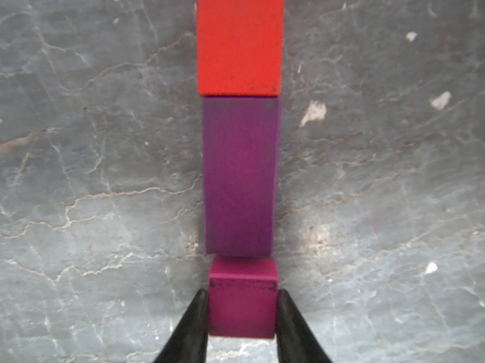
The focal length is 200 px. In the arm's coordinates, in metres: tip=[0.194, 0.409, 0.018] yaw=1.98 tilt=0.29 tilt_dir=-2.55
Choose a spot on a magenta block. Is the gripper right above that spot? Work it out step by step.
Magenta block: pixel (242, 290)
Where the gripper would land: (248, 298)
Gap right in the image ≈ -0.002 m
Gap up in the image ≈ 0.013 m
Image right, in the arm's axes = (cos(yaw), sin(yaw)) = (cos(1.98), sin(1.98)) = (-0.398, 0.917)
Image up, in the arm's axes = (-sin(yaw), cos(yaw)) = (-0.917, -0.398)
Move = gap right × image right + gap up × image up = -0.002 × (-0.398, 0.917) + 0.013 × (-0.917, -0.398) = (-0.011, -0.007) m
Goal = tip + move = (0.194, 0.409) + (-0.011, -0.007) = (0.183, 0.402) m
Distance to move = √((-0.011)² + (-0.007)²) = 0.013 m
Lined up (within 0.02 m)? 0.013 < 0.02, so yes
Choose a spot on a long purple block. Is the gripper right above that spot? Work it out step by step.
Long purple block: pixel (240, 120)
Where the gripper would land: (248, 298)
Gap right in the image ≈ -0.004 m
Gap up in the image ≈ 0.075 m
Image right, in the arm's axes = (cos(yaw), sin(yaw)) = (cos(1.98), sin(1.98)) = (-0.398, 0.917)
Image up, in the arm's axes = (-sin(yaw), cos(yaw)) = (-0.917, -0.398)
Move = gap right × image right + gap up × image up = -0.004 × (-0.398, 0.917) + 0.075 × (-0.917, -0.398) = (-0.067, -0.034) m
Goal = tip + move = (0.194, 0.409) + (-0.067, -0.034) = (0.127, 0.375) m
Distance to move = √((-0.067)² + (-0.034)²) = 0.075 m
Lined up (within 0.02 m)? 0.075 ≥ 0.02, so no
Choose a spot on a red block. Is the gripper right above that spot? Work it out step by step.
Red block: pixel (238, 25)
Where the gripper would land: (248, 298)
Gap right in the image ≈ -0.004 m
Gap up in the image ≈ 0.102 m
Image right, in the arm's axes = (cos(yaw), sin(yaw)) = (cos(1.98), sin(1.98)) = (-0.398, 0.917)
Image up, in the arm's axes = (-sin(yaw), cos(yaw)) = (-0.917, -0.398)
Move = gap right × image right + gap up × image up = -0.004 × (-0.398, 0.917) + 0.102 × (-0.917, -0.398) = (-0.092, -0.044) m
Goal = tip + move = (0.194, 0.409) + (-0.092, -0.044) = (0.102, 0.365) m
Distance to move = √((-0.092)² + (-0.044)²) = 0.102 m
Lined up (within 0.02 m)? 0.102 ≥ 0.02, so no
